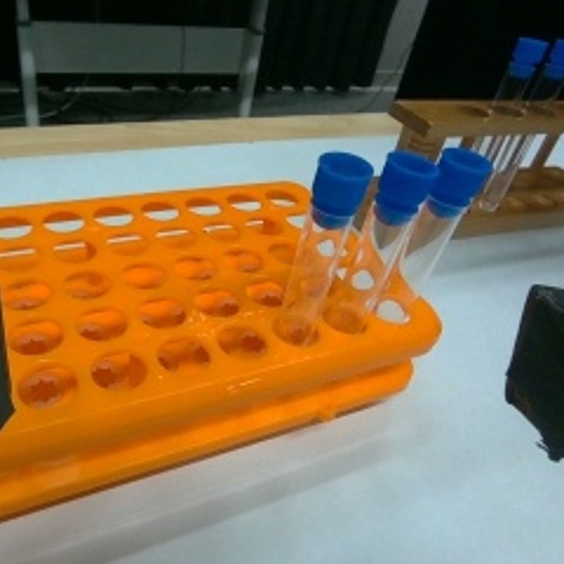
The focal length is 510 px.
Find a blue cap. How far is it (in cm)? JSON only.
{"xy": [407, 177], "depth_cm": 15.2}
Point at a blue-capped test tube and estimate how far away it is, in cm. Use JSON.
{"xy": [346, 170], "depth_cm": 15.1}
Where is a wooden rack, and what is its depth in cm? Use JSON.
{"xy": [553, 198], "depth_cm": 39.7}
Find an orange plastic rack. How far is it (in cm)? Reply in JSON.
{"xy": [158, 379], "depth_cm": 16.4}
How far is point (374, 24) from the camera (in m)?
2.443
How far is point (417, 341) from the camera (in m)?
0.201
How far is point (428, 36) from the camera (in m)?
1.388
